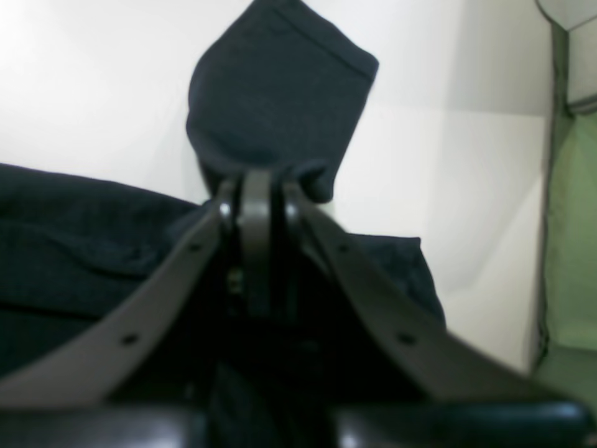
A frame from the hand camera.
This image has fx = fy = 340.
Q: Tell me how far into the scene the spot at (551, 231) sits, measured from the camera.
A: Roughly 36.7 centimetres.
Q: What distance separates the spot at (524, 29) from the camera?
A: Depth: 38.6 centimetres.
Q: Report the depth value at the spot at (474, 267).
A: Looks like 31.2 centimetres.
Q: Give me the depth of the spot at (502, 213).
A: The spot at (502, 213) sits about 33.7 centimetres away.
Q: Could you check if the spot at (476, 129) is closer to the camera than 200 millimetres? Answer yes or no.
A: no
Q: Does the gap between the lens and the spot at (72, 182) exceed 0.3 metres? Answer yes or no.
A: no
